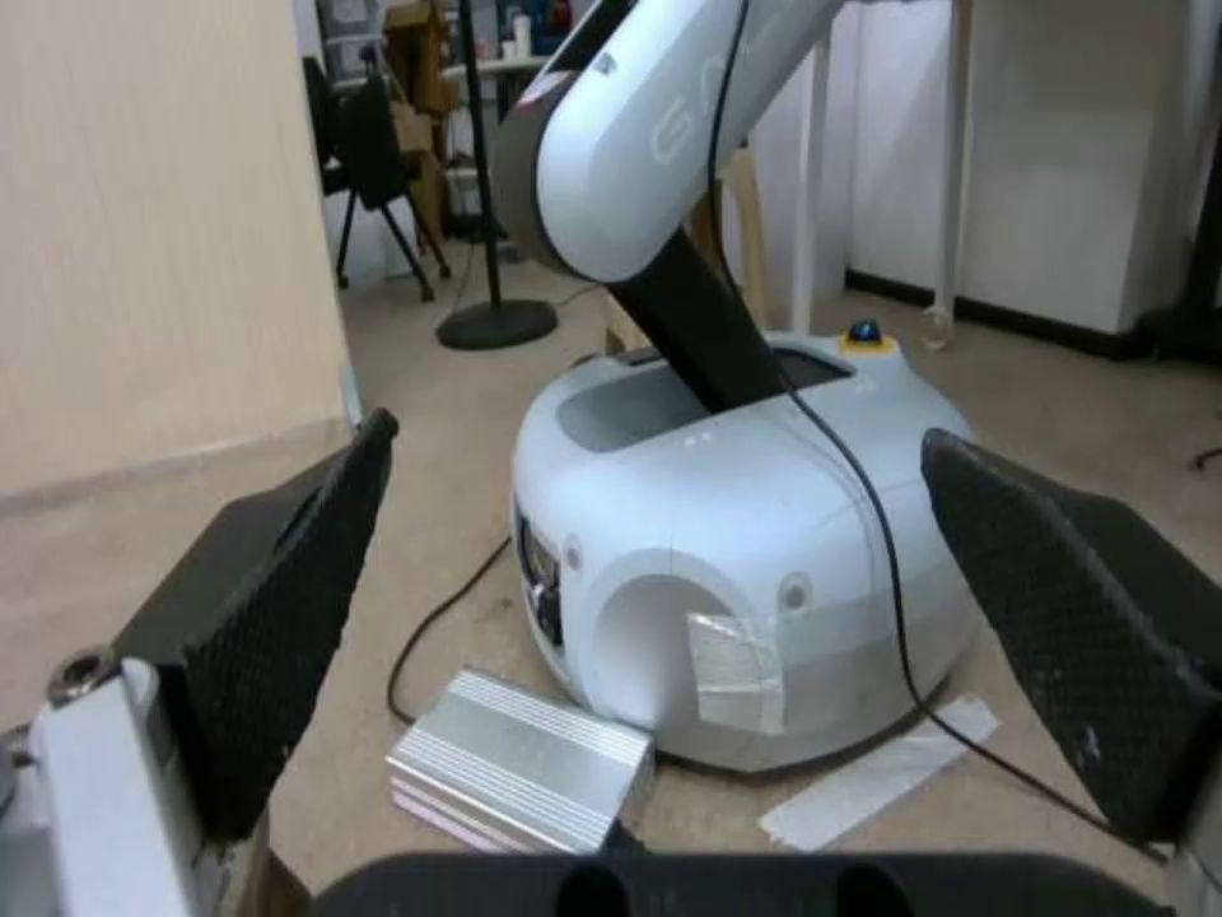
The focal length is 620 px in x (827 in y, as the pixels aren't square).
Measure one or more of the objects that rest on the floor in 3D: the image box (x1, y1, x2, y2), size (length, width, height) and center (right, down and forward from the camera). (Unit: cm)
silver metal box: [387, 670, 653, 853]; [24.5, 11.6, 5.6]; [-8.6, 23.9, 61.4] cm

